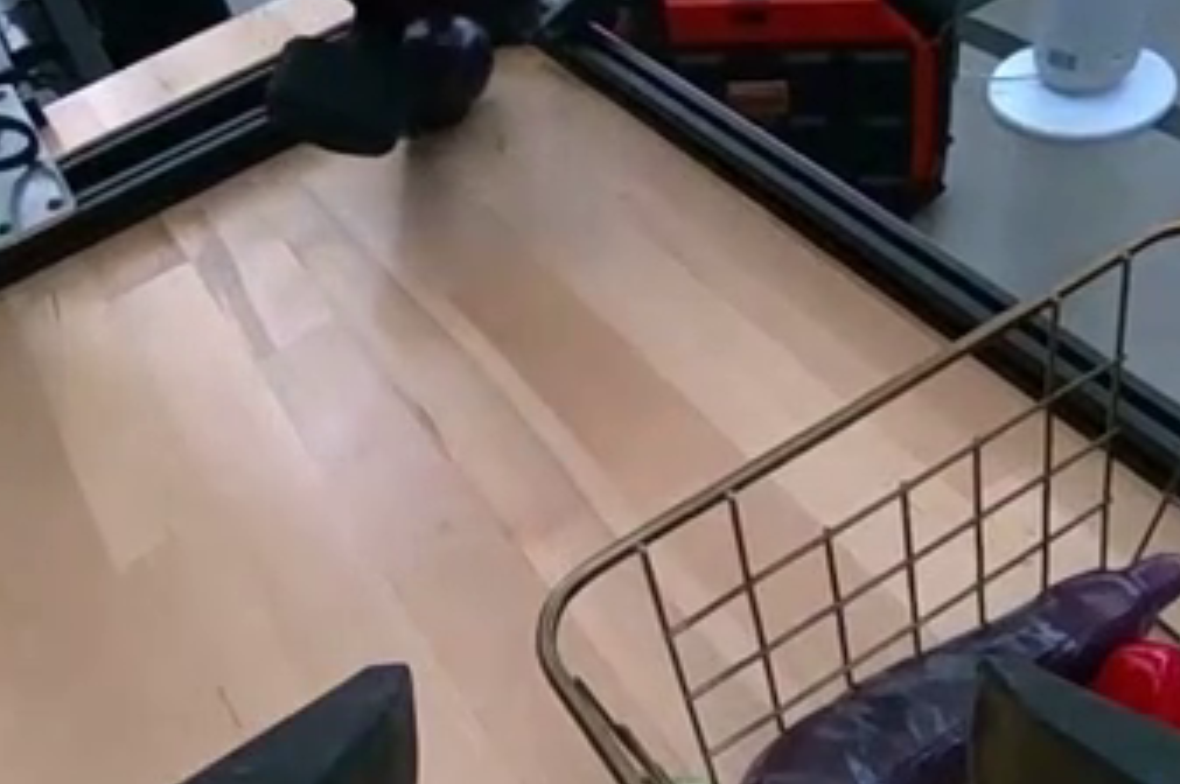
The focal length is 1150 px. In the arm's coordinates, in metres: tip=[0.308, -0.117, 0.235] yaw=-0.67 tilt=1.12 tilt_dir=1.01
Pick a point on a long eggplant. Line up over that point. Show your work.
Long eggplant: at (943, 726)
Going straight down, the gripper lands: below the image
Offset right in the image ≈ 0.055 m
Offset up in the image ≈ 0.121 m
Image right, in the arm's axes = (cos(yaw), sin(yaw)) = (cos(-0.67), sin(-0.67)) = (0.784, -0.621)
Image up, in the arm's axes = (-sin(yaw), cos(yaw)) = (0.621, 0.784)
Move = offset right × image right + offset up × image up = 0.055 × (0.784, -0.621) + 0.121 × (0.621, 0.784) = (0.118, 0.061) m
Goal = tip + move = (0.308, -0.117) + (0.118, 0.061) = (0.426, -0.056) m
Length of the move = √(0.118² + 0.061²) = 0.133 m
Lined up before the move (within 0.02 m)? 0.133 ≥ 0.02, so no
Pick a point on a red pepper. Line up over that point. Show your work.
Red pepper: at (1143, 680)
Going straight down, the gripper lands: below the image
Offset right in the image ≈ 0.114 m
Offset up in the image ≈ 0.134 m
Image right, in the arm's axes = (cos(yaw), sin(yaw)) = (cos(-0.67), sin(-0.67)) = (0.784, -0.621)
Image up, in the arm's axes = (-sin(yaw), cos(yaw)) = (0.621, 0.784)
Move = offset right × image right + offset up × image up = 0.114 × (0.784, -0.621) + 0.134 × (0.621, 0.784) = (0.173, 0.034) m
Goal = tip + move = (0.308, -0.117) + (0.173, 0.034) = (0.481, -0.083) m
Length of the move = √(0.173² + 0.034²) = 0.176 m
Lined up before the move (within 0.02 m)? 0.176 ≥ 0.02, so no
